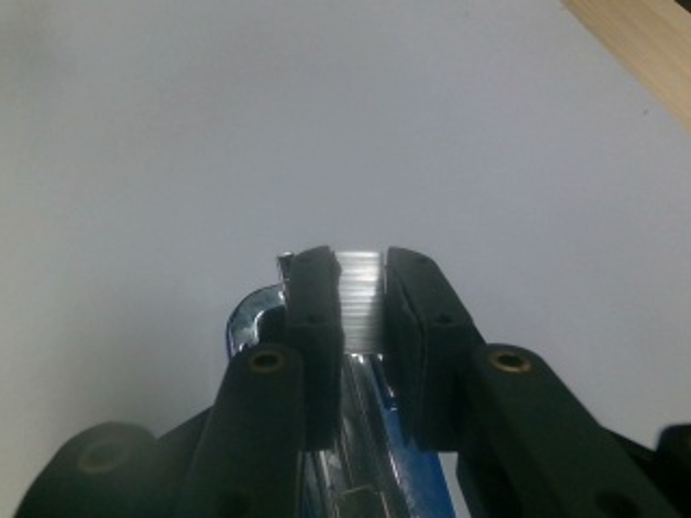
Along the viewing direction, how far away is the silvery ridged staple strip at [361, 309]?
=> Roughly 9.7 centimeters from the viewpoint.
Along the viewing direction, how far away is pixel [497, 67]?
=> Roughly 24.9 centimeters from the viewpoint.
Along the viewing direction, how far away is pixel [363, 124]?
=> Roughly 22.5 centimeters from the viewpoint.
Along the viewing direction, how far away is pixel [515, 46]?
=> Roughly 25.8 centimeters from the viewpoint.
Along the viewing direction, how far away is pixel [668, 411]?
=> Roughly 15.7 centimeters from the viewpoint.
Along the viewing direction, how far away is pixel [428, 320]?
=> Roughly 7.4 centimeters from the viewpoint.
